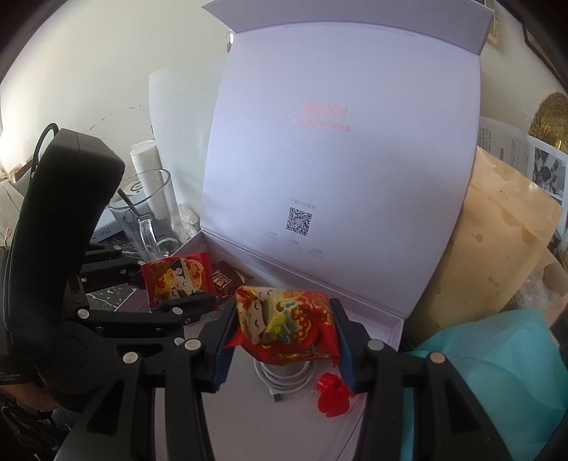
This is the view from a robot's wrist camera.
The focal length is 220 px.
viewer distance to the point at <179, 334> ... 10.9 centimetres
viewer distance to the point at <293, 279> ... 19.4 centimetres
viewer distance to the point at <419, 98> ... 9.9 centimetres
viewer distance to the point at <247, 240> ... 20.3 centimetres
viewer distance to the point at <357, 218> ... 14.8 centimetres
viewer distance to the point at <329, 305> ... 10.3 centimetres
